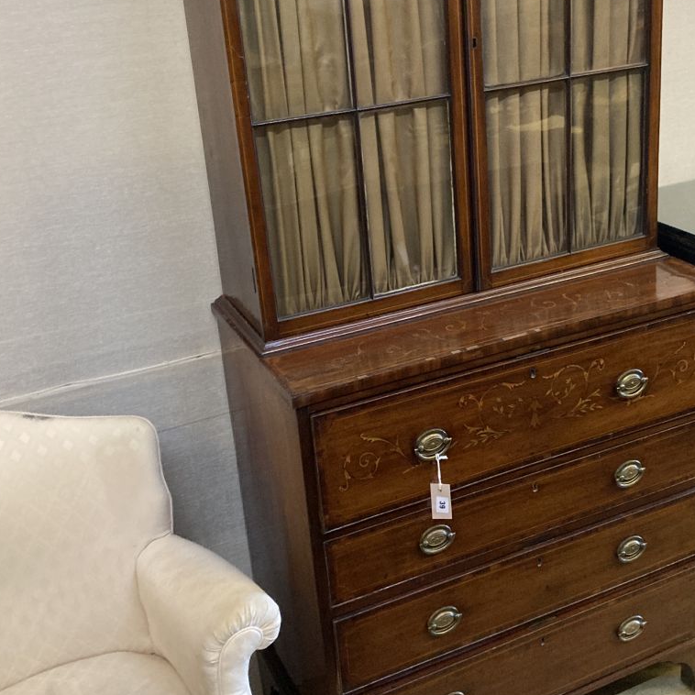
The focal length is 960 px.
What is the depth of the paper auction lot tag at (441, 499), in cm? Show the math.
Endpoints: (440, 482), (442, 521)
Physical span: about 7.6 cm
Span in pixels = sqrt((442 - 440)^2 + (521 - 482)^2) = 39 px
Distance from the camera = focal length * physical span / span in pixels = 960 * 7.6 / 39 = 187.1 cm
